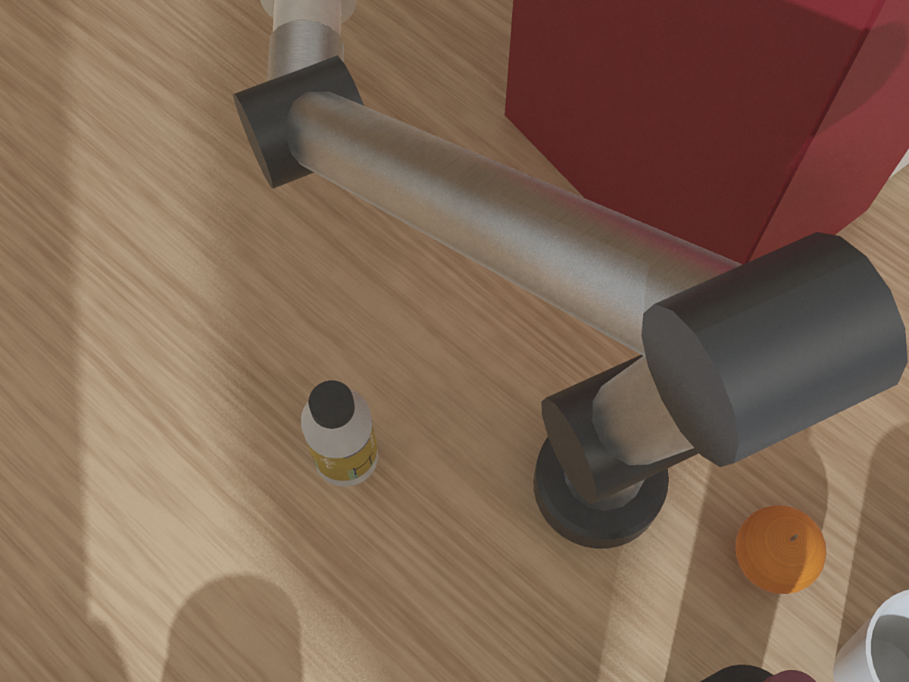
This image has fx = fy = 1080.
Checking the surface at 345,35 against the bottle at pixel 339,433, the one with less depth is the bottle at pixel 339,433.
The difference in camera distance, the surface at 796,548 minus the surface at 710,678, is 11.5 centimeters.
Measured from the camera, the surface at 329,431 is 72.9 centimeters away.
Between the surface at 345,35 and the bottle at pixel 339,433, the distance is 43.3 centimeters.
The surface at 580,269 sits 51.1 centimeters from the camera.
